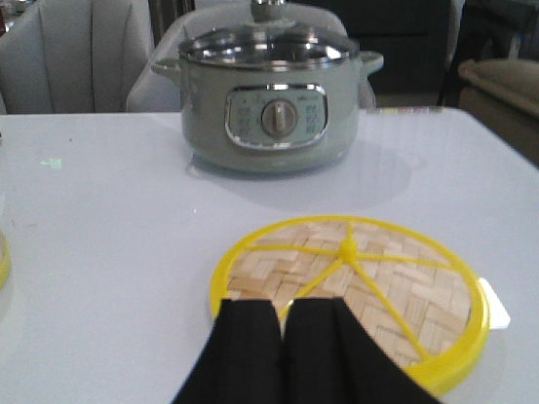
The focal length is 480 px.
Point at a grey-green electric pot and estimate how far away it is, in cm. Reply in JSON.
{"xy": [268, 85], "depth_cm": 54.1}
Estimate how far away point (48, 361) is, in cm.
34.2
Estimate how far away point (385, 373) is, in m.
0.085
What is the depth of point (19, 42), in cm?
139.1
